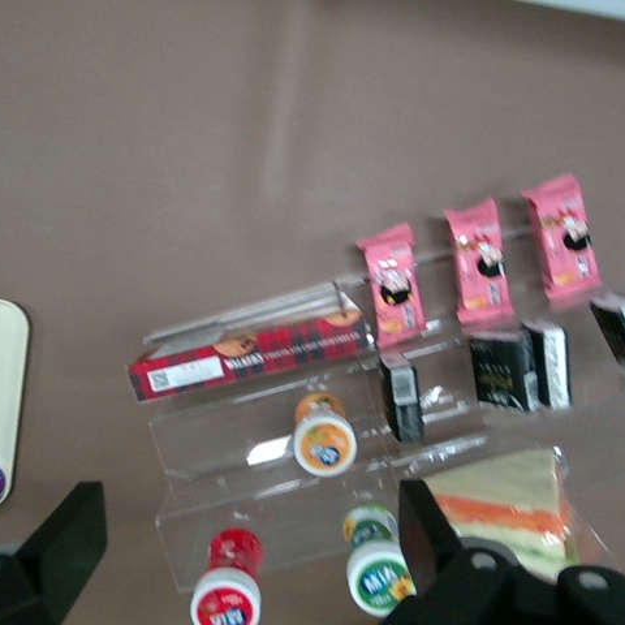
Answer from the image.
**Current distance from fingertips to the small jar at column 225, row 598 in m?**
around 0.297 meters

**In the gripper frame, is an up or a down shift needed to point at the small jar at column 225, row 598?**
down

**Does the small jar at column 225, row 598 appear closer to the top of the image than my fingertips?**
no

